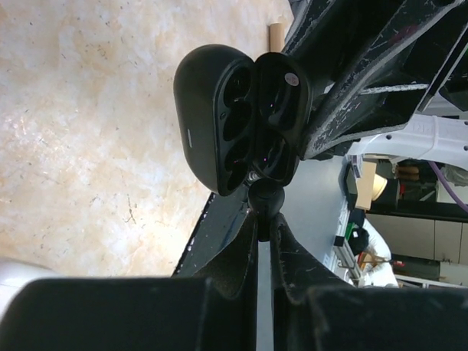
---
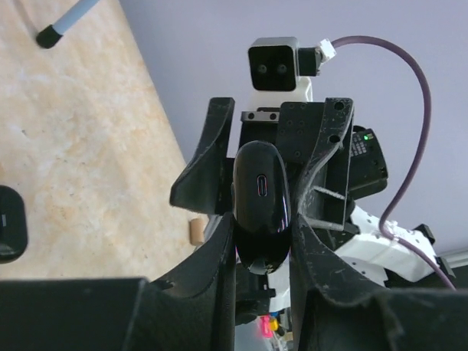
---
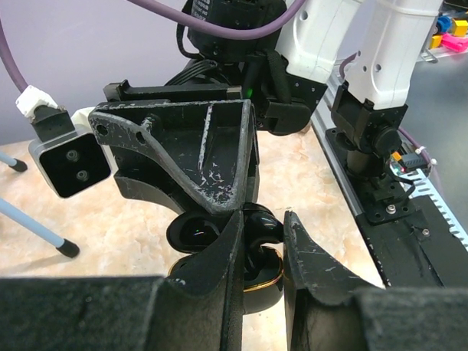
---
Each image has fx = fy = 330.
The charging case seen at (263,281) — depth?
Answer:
The charging case seen at (263,281) sits about 15.0 cm away.
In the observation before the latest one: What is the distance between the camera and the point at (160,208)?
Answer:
Approximately 59.5 cm.
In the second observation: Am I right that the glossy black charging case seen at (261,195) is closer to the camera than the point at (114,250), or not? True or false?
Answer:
True.
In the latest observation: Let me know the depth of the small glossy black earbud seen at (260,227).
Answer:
14.5 cm, roughly.
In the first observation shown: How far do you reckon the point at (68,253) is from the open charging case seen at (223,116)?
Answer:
Best guess: 23.7 cm.
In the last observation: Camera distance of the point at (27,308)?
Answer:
It's about 3.4 cm away.
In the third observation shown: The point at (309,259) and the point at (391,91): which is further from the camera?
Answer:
The point at (391,91) is more distant.
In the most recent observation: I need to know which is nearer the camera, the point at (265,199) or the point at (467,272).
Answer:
Closer: the point at (467,272)
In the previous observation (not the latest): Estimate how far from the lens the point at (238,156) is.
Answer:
Looks like 13.3 cm.
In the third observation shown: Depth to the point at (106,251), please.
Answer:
Its depth is about 48.5 cm.
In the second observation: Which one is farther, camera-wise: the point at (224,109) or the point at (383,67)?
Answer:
the point at (383,67)
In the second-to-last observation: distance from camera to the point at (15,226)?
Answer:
30.0 cm from the camera.
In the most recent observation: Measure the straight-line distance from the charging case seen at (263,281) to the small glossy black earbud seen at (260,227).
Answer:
Roughly 2.6 cm in a straight line.
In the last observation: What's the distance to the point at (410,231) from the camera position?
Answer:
42.5 cm from the camera.
